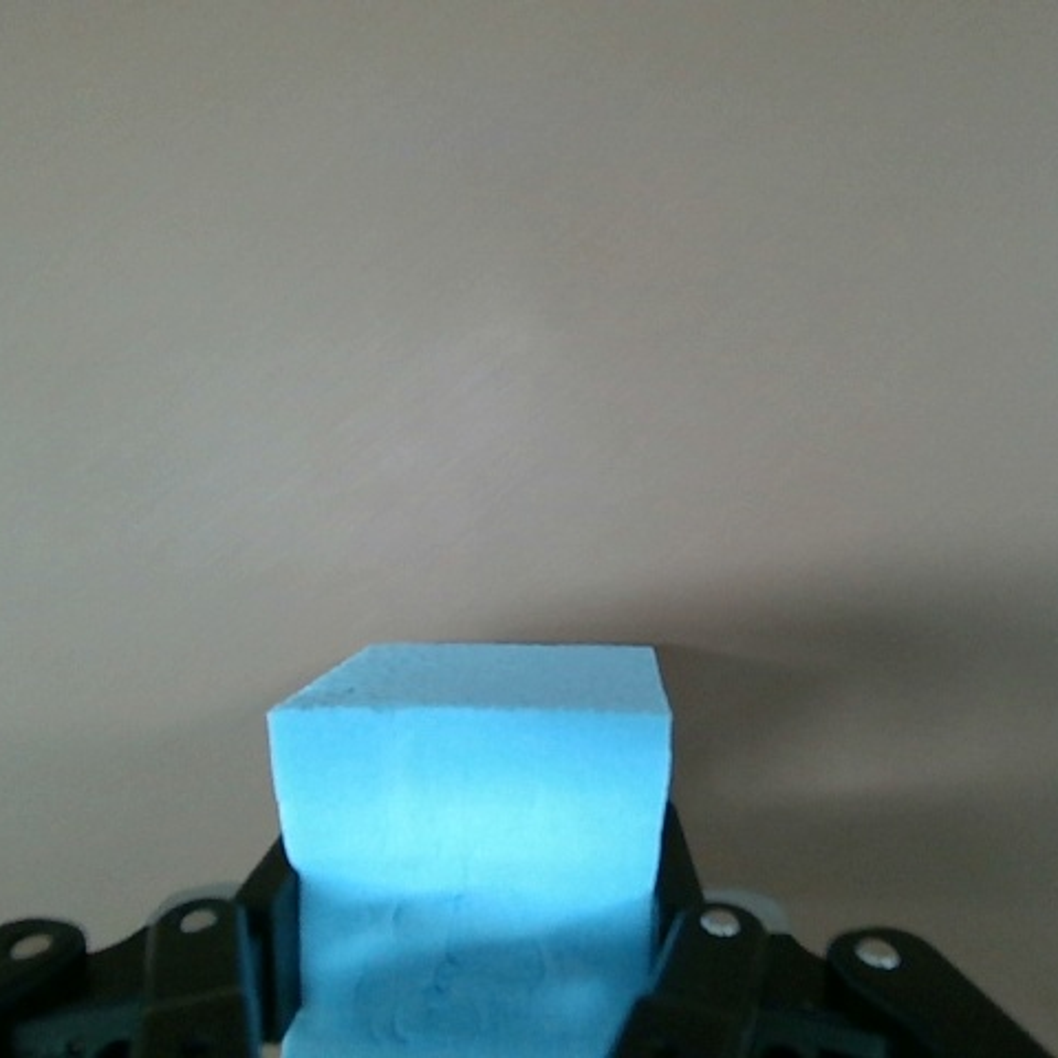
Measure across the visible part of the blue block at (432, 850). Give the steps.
Actual span ≈ 5.4 cm
Opposite edges: (289, 850), (657, 850)
Apparent span = 657 − 289 = 368 px
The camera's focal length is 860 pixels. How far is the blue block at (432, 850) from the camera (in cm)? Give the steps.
Depth = focal length × actual span ÷ apparent span = 860 × 5.4 ÷ 368 = 12.6 cm
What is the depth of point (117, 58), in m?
0.210
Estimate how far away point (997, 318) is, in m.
0.191
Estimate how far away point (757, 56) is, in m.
0.195
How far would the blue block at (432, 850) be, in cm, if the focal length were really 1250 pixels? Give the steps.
Depth = focal length × actual span ÷ apparent span = 1250 × 5.4 ÷ 368 = 18.3 cm
